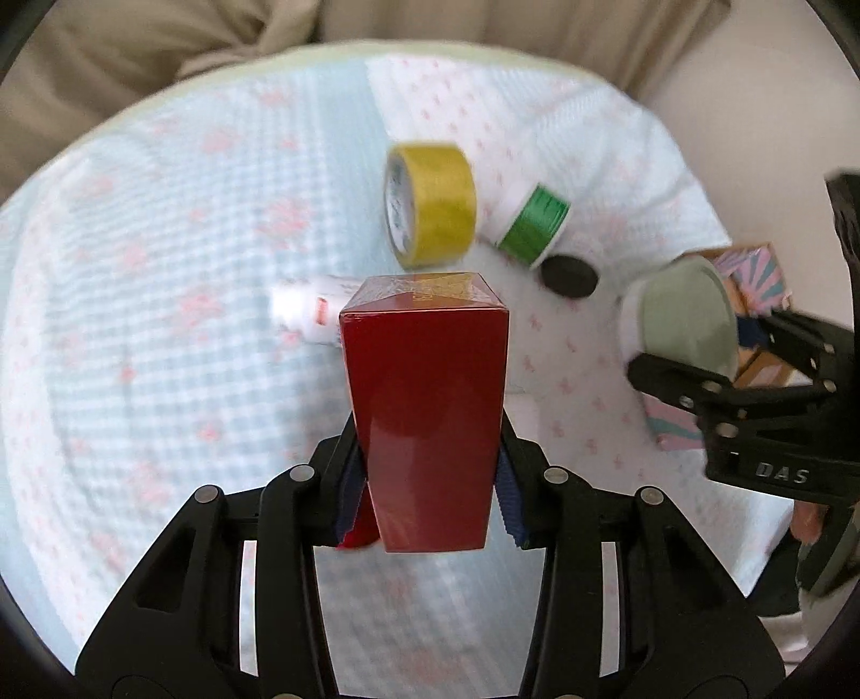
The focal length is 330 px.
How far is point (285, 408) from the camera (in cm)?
22.5
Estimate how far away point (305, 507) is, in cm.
6.8
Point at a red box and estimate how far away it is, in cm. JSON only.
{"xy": [425, 341], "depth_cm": 8.2}
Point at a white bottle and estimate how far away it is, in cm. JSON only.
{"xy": [309, 307], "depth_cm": 21.0}
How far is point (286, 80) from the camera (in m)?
0.340
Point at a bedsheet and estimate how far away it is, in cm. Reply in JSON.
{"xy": [150, 379], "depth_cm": 20.3}
